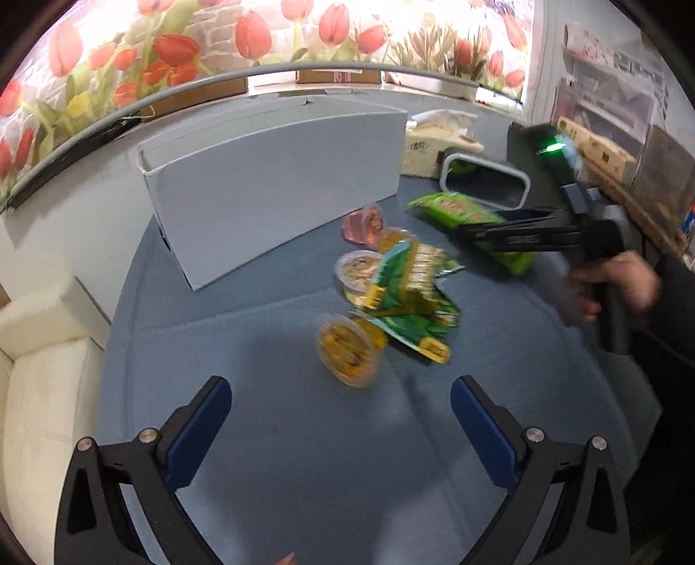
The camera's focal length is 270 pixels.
Compute the depth of point 424,136 in camera coordinates. [inches]
13.0 in.
How far do you reckon point 163,134 is from point 361,405? [inches]
15.3 in.
how far away is point 163,134 from the camera in this shot
[inches]
9.6 in.
